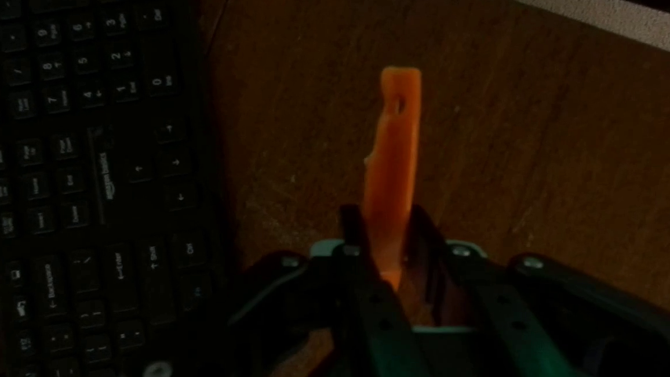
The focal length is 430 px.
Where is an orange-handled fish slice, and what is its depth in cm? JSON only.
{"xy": [393, 158], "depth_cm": 15.2}
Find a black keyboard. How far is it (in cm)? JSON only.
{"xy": [94, 138], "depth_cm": 23.8}
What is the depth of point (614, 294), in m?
0.107
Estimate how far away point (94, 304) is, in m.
0.233
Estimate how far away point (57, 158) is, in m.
0.234
